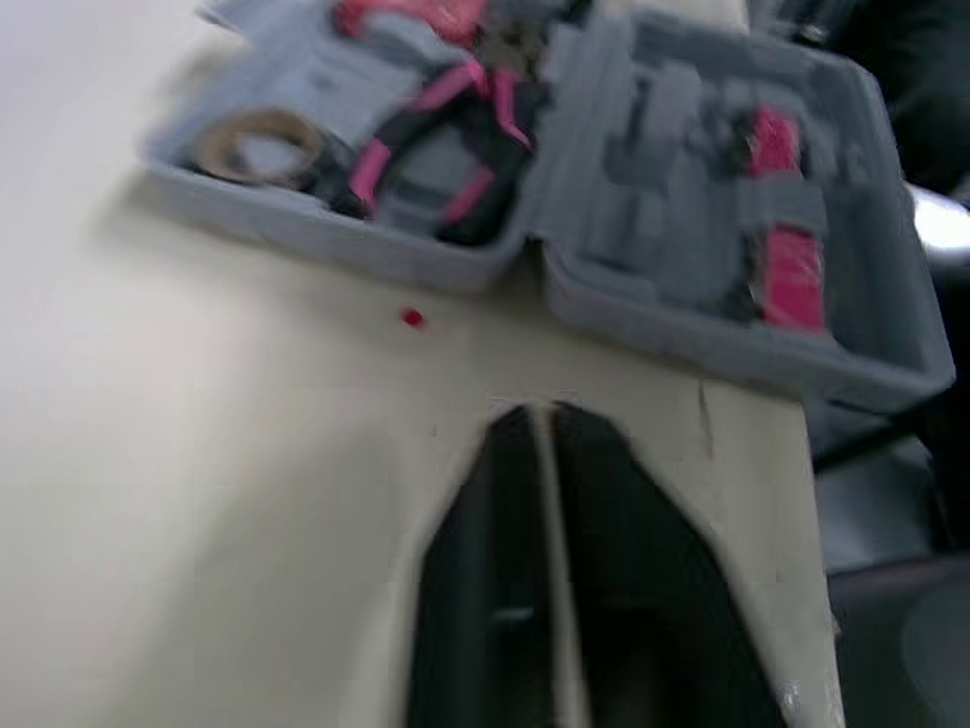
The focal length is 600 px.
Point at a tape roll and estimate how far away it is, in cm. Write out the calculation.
Position in the image: (217, 152)
Opposite edges: (197, 140), (322, 152)
Span in pixels = √((322 − 197)² + (152 − 140)²) = 126 px
Physical span ≈ 4.4 cm
Depth = focal length × physical span / span in pixels = 600 × 4.4 / 126 = 21.0 cm
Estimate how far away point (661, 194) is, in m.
0.22
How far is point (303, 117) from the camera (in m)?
0.21
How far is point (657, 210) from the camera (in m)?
0.22
